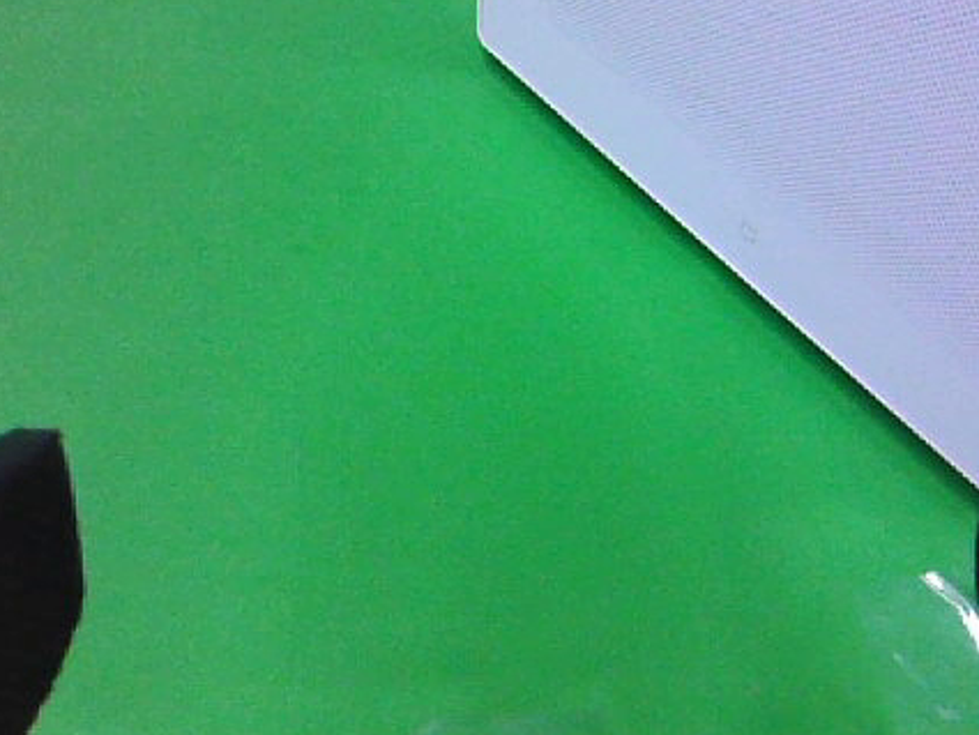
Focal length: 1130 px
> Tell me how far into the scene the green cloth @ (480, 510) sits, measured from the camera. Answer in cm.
37.2 centimetres
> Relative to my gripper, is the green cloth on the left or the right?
left
